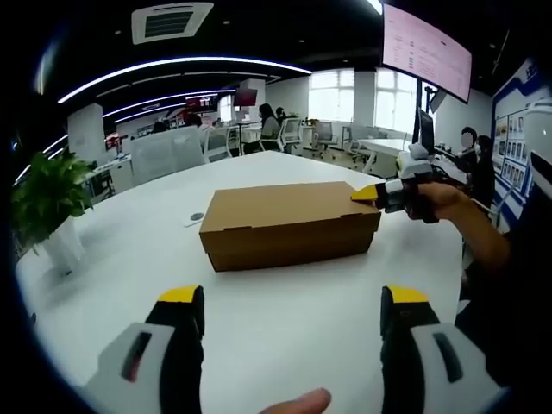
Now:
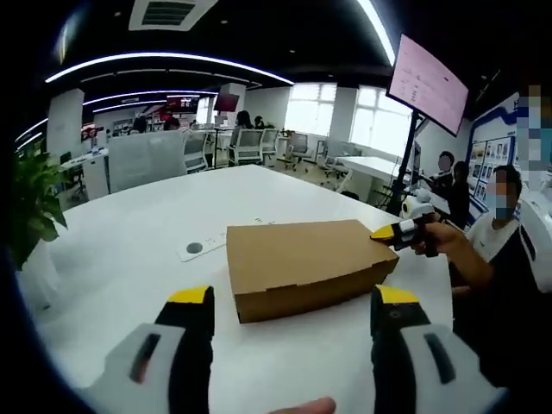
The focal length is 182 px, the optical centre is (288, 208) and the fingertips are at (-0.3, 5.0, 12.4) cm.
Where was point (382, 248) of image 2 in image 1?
[364, 208]
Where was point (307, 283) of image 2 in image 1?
[263, 226]
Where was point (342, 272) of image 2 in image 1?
[306, 220]
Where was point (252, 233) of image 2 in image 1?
[236, 193]
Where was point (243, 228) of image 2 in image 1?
[229, 191]
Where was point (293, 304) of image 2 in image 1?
[265, 253]
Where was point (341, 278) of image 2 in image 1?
[305, 226]
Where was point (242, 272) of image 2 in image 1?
[214, 218]
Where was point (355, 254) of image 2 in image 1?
[328, 207]
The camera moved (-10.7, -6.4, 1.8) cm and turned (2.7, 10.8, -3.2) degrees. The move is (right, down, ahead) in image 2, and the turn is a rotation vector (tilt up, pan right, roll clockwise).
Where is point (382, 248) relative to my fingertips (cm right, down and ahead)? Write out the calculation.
In image 1: (364, 208)
Lens distortion: too large to triangulate
Estimated depth ≈ 31.3 cm
Right of the camera ≈ 18.2 cm
Down from the camera ≈ 7.8 cm
From the fingertips = (right, down, depth) - fingertips = (18.2, 7.8, 31.3) - (-0.3, 5.0, 12.4) = (18.5, 2.8, 18.9) cm
Between the fingers? no
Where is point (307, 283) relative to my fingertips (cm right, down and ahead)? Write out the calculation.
In image 1: (263, 226)
Lens distortion: small
Without the rotation = (263, 226) rotated by (-2.7, -10.8, 3.2) degrees = (225, 233)
Disparity in x = 225 - 307 = -82 px
Pixels from centre = 225 - 288 = -63 px
Depth = (focal length × move right - pixels from centre × move ahead) / disparity = (182 × (-10.7) - (-63) × 1.8) / (-82) = (-1947.4 - (-113.4)) / (-82) = -1834 / (-82) = 22.4 cm
Right of the camera ≈ 2.5 cm
Down from the camera ≈ 9.8 cm
From the fingertips = (right, down, depth) - fingertips = (2.5, 9.8, 22.4) - (-0.3, 5.0, 12.4) = (2.8, 4.8, 10.0) cm
Between the fingers? no
